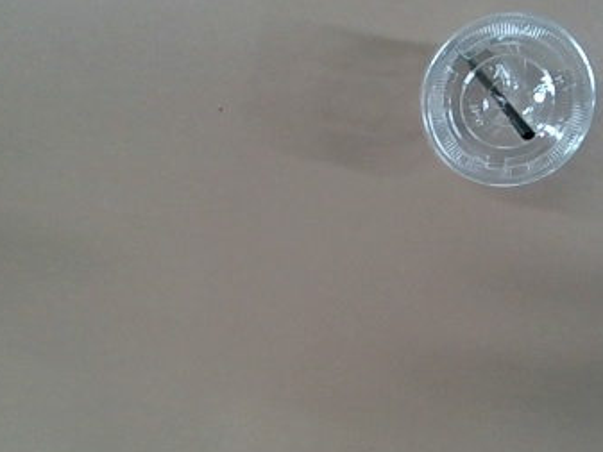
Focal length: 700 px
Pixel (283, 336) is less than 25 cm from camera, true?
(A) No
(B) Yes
A
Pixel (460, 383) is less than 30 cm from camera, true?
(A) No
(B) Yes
A
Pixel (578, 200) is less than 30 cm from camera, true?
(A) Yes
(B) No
B
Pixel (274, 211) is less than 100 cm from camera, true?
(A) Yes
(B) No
A
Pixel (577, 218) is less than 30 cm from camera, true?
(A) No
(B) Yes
A
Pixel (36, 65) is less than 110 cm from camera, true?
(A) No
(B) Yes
B
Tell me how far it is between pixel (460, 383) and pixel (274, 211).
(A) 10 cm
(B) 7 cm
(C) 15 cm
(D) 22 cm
D
